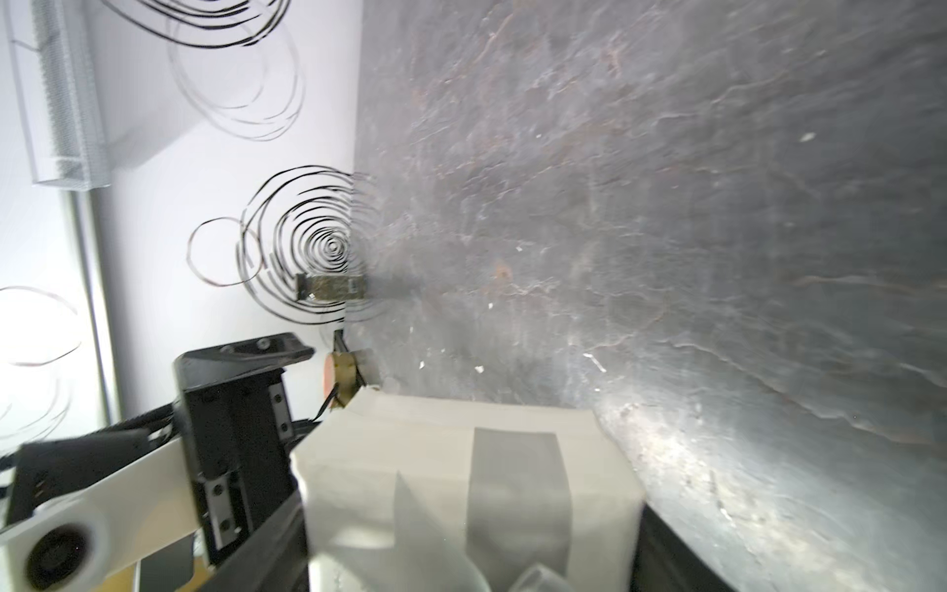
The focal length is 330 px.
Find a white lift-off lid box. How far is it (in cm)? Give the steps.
Position in the image: (528, 488)
Endpoints: (296, 476), (641, 511)
Size in pixels = sqrt((641 - 296)^2 + (511 - 476)^2) = 347 px
True size ≈ 7.0 cm
Distance from the camera = focal length * true size / size in pixels = 330 * 7.0 / 347 = 6.7 cm
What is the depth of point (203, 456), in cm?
18.9
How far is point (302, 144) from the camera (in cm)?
62.9
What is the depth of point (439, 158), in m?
0.34
